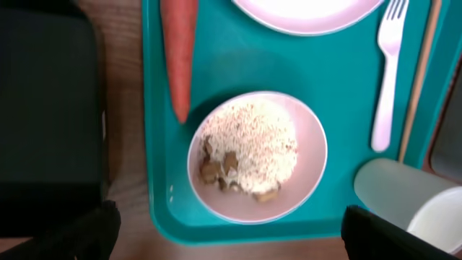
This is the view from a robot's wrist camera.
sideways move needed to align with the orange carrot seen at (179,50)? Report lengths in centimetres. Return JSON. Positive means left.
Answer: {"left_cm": 4.1}
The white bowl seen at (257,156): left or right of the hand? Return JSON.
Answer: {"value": "right"}
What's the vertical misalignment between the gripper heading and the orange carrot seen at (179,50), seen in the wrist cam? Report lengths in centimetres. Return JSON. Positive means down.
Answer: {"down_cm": -4.8}
